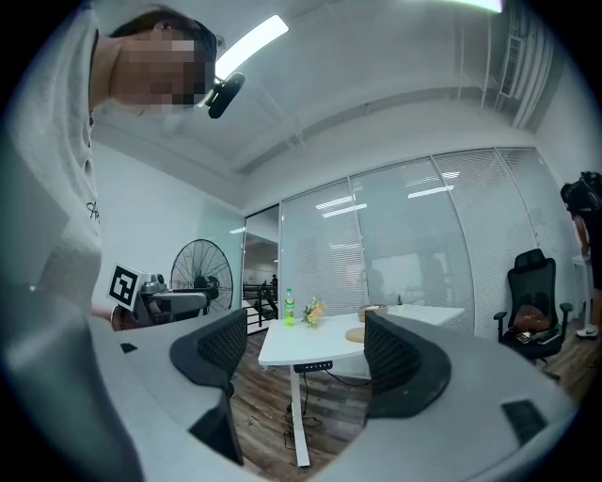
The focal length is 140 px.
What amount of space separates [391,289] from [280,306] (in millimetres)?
1334

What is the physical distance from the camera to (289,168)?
7.327 feet

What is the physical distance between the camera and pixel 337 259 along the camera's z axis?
1.561 metres

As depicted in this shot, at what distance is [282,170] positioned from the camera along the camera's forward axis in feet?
7.547

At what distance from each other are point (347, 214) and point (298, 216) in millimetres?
673

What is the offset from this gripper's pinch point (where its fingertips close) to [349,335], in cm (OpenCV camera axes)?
(21.7, 36.6, 46.6)

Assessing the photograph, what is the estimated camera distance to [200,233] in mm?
1794

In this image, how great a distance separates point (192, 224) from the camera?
1.701 meters

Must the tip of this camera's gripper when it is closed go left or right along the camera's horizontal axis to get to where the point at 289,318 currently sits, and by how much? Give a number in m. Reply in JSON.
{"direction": "left", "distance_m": 0.081}

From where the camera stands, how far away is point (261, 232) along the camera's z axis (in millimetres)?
2376

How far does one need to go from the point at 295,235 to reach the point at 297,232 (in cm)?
5.6

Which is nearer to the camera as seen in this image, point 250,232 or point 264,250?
point 264,250

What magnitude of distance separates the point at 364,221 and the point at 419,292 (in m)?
0.902

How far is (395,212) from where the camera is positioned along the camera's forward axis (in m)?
1.329

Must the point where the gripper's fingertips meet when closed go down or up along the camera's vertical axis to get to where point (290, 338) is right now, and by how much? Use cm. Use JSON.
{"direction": "down", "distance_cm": 40.5}

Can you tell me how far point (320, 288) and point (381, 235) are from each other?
0.880 metres

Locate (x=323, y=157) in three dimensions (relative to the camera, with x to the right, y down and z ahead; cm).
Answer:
(29.4, -129.9, 193.9)

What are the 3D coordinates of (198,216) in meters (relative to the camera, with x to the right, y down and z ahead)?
(-1.542, -0.412, 1.787)

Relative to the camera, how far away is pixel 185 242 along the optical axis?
158.5 cm

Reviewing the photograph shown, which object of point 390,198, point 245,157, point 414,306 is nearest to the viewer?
point 414,306

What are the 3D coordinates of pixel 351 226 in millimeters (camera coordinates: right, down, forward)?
(540, -201, 1558)

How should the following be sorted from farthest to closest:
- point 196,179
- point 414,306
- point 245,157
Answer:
point 245,157 → point 196,179 → point 414,306

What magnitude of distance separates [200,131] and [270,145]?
122.8cm

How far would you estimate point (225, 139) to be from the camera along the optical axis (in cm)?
197.3

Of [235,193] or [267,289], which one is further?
[235,193]

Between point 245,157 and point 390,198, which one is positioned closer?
point 390,198

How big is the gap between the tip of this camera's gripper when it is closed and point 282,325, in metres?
0.870
